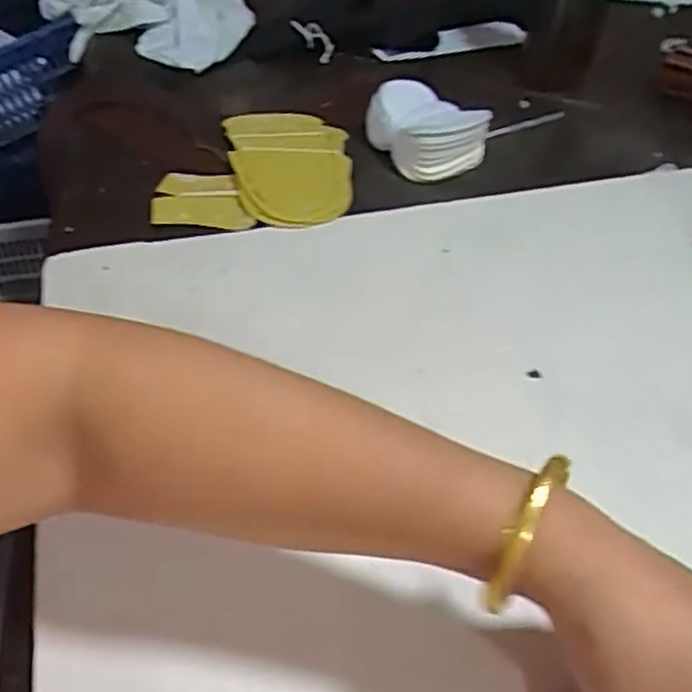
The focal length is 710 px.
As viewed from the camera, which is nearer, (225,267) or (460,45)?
(225,267)

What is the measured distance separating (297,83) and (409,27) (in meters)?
0.200

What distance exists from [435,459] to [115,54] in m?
0.767

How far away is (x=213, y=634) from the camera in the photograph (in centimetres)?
33.4

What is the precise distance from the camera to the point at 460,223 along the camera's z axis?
581 millimetres

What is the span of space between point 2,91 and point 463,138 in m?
1.159

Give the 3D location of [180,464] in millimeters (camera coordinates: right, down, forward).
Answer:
(-57, 40, 243)

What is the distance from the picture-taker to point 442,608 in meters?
0.347

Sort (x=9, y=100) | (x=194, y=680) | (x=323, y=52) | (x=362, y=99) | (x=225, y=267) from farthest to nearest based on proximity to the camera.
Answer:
1. (x=9, y=100)
2. (x=323, y=52)
3. (x=362, y=99)
4. (x=225, y=267)
5. (x=194, y=680)

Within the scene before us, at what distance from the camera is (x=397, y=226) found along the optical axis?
579 mm

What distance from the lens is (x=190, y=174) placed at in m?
0.621

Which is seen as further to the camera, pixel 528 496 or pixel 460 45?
pixel 460 45

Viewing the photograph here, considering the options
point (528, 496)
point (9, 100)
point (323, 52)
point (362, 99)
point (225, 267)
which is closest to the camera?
point (528, 496)

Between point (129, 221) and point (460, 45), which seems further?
point (460, 45)

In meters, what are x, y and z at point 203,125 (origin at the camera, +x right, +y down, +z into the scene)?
(-0.133, -0.206, 0.666)

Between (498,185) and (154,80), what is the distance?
1.313 feet

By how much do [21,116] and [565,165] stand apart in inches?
48.42

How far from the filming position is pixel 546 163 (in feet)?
2.193

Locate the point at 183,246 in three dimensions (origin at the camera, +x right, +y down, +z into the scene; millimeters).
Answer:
(-126, -77, 553)

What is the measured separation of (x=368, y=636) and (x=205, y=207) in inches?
14.82

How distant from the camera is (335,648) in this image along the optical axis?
33.2 cm

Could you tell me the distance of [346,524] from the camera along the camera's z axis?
0.253 meters

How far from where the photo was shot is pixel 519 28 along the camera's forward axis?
89.3 cm
